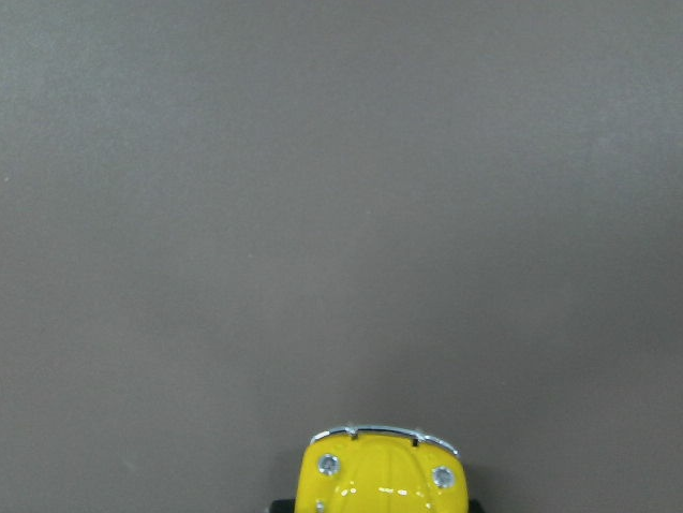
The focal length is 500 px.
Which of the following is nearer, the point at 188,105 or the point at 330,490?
the point at 330,490

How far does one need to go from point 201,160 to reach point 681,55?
0.19 m

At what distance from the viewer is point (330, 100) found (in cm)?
19.2

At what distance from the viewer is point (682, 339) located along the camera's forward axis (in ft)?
0.61

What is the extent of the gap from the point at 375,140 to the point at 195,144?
69mm

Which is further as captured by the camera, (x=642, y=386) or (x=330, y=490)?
(x=642, y=386)

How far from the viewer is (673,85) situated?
19.3cm

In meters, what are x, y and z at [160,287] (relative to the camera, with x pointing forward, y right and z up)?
(0.186, -0.068, -0.011)

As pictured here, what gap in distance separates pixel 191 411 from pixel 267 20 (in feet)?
0.50

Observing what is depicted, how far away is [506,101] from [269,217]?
0.10m

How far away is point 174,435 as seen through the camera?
0.18 metres

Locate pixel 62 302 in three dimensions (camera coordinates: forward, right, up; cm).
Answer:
(18.5, -10.4, -1.7)

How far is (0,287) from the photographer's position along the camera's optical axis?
7.30 inches

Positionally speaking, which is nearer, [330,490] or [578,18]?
[330,490]

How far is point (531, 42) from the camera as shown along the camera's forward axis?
0.637 feet

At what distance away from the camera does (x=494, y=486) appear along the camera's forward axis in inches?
7.09

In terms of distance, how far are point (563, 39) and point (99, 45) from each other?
0.18 m

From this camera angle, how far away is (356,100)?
19.2cm

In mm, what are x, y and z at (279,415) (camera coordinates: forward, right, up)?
(182, -23, -58)

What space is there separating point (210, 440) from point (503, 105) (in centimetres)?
16.7

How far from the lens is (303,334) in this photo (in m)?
0.18
